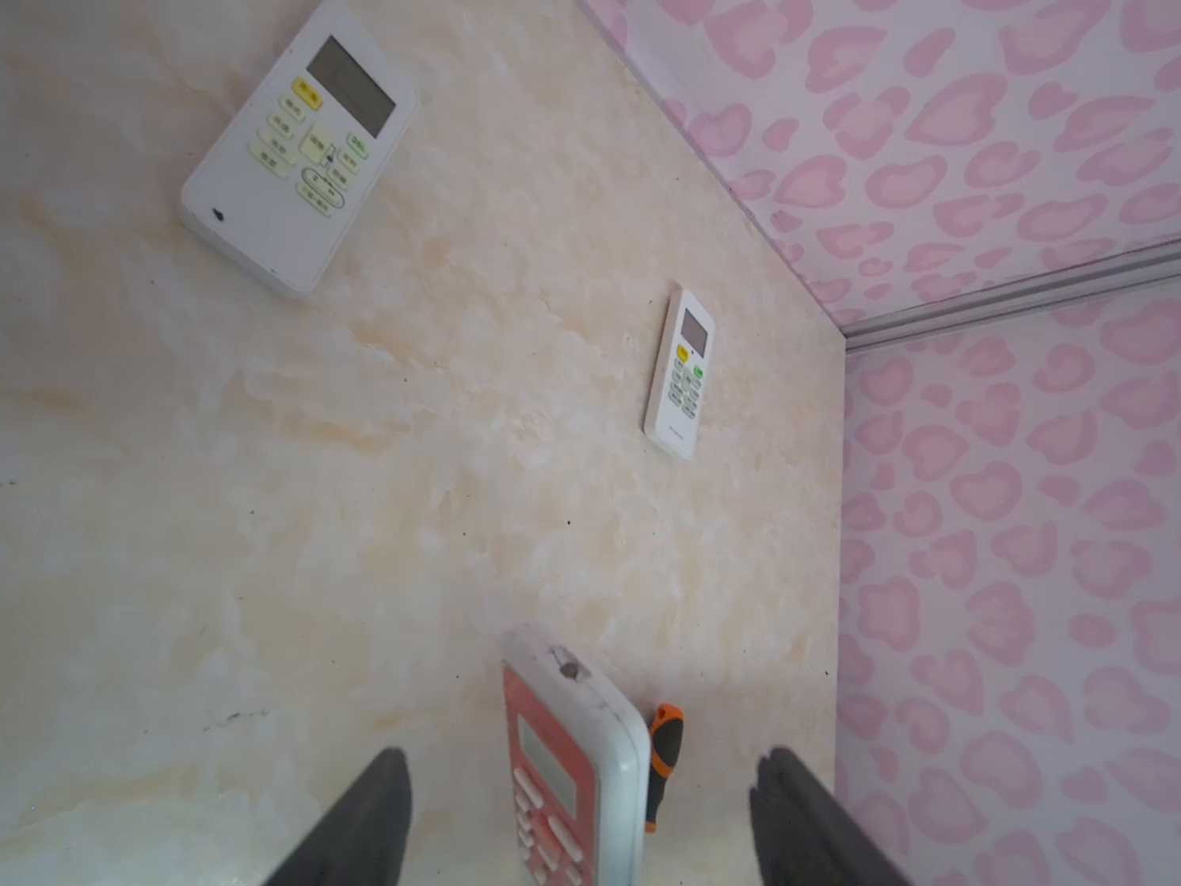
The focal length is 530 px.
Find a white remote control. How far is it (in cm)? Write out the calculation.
Pixel: (673, 414)
Opposite edges: (667, 449), (695, 297)
Size in pixels = √((695 - 667)² + (449 - 297)²) = 155 px
Real size ≈ 13.3 cm
Distance = focal length × real size / size in pixels = 530 × 13.3 / 155 = 45.5 cm
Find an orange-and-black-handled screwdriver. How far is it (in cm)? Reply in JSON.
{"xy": [668, 724], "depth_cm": 38.9}
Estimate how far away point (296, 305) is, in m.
0.246
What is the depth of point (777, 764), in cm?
8.6
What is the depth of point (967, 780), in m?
0.614
